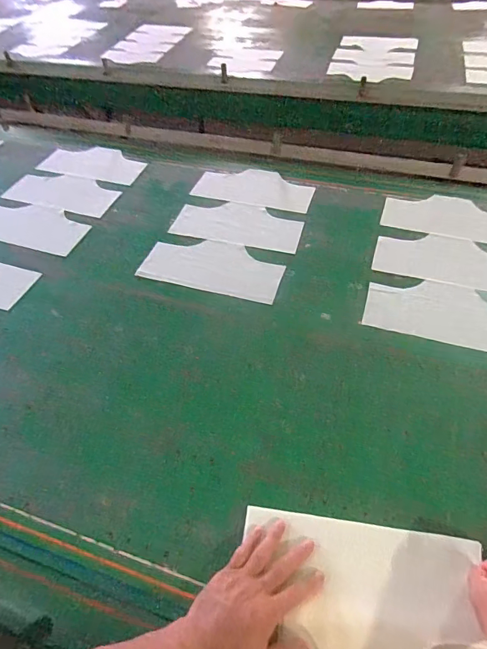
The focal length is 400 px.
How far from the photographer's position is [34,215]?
112.4cm

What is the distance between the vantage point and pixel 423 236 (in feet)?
3.282

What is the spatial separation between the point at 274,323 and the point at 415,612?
50.7cm

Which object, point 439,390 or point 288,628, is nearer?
point 288,628

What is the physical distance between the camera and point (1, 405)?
77.0cm

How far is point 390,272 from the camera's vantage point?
0.919 m

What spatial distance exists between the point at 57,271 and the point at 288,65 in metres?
1.489

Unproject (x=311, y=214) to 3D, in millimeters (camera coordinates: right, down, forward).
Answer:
(179, -291, 1067)

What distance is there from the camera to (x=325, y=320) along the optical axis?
82.0 centimetres

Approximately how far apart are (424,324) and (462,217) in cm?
37.9

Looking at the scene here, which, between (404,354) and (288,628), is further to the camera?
(404,354)

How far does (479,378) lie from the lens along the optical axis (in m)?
0.743

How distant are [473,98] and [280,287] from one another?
4.000 ft

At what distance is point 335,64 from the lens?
1.773 m

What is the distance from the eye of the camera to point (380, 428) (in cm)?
67.7

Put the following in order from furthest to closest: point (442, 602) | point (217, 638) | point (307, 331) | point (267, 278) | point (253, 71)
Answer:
point (253, 71)
point (267, 278)
point (307, 331)
point (442, 602)
point (217, 638)

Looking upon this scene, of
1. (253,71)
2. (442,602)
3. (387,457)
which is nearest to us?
(442,602)

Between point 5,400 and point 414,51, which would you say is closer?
point 5,400

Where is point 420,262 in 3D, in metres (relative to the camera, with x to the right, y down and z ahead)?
(0.411, -0.144, 0.941)

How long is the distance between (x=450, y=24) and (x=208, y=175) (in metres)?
1.826

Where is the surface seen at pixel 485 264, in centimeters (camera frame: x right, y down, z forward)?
(56.0, -13.8, 93.7)

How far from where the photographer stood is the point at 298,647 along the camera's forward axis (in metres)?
0.493

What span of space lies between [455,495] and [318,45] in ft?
6.934
